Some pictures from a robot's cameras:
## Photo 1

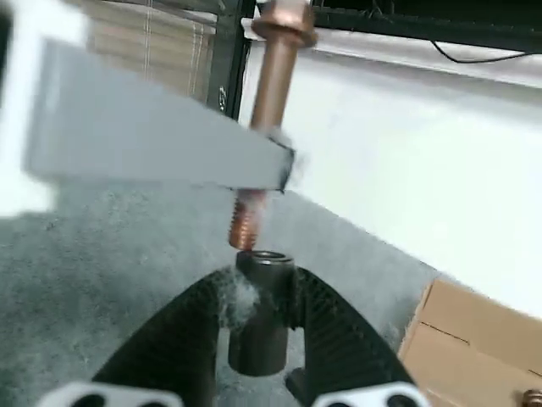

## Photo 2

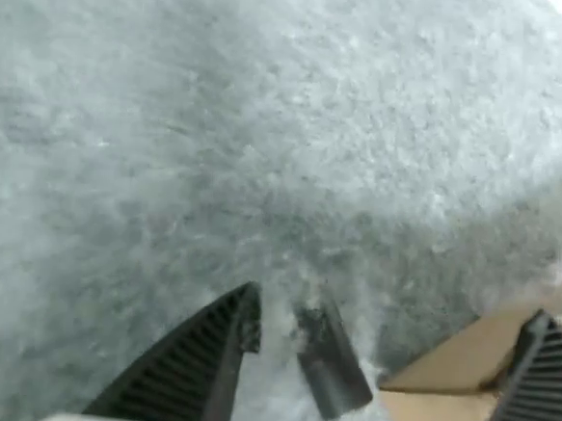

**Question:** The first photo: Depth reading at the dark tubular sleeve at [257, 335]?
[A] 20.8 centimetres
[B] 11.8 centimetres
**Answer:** B

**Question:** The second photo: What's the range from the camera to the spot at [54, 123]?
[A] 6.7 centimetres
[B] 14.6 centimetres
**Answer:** B

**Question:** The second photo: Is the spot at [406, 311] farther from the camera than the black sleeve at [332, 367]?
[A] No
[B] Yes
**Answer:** B

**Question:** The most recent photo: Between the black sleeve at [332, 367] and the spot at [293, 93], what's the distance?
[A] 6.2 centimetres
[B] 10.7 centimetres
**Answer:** B

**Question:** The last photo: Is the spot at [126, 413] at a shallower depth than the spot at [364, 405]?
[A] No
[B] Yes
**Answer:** B

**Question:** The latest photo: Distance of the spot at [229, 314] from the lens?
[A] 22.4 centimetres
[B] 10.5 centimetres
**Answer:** B

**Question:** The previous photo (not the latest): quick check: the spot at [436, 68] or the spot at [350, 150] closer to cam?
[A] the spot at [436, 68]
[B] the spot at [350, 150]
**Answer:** A

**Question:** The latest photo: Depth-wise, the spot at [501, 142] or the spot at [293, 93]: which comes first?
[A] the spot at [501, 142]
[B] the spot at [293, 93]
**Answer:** B

